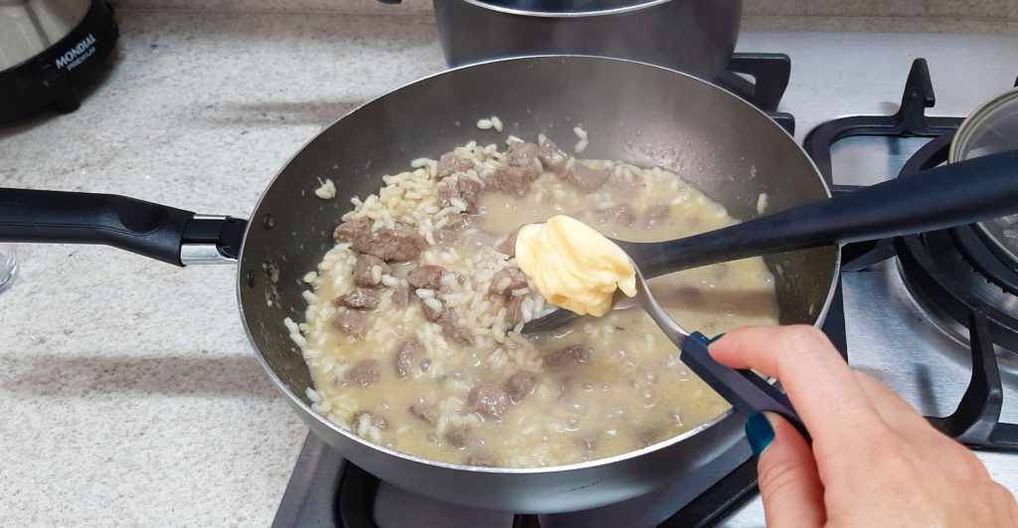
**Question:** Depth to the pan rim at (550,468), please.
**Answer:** It's 32.3cm away.

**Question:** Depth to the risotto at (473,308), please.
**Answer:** It's 46.2cm away.

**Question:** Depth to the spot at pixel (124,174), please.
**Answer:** It's 57.0cm away.

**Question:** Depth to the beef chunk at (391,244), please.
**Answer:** It's 49.4cm away.

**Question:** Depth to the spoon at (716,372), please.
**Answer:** It's 31.2cm away.

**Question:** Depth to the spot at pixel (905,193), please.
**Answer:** It's 33.7cm away.

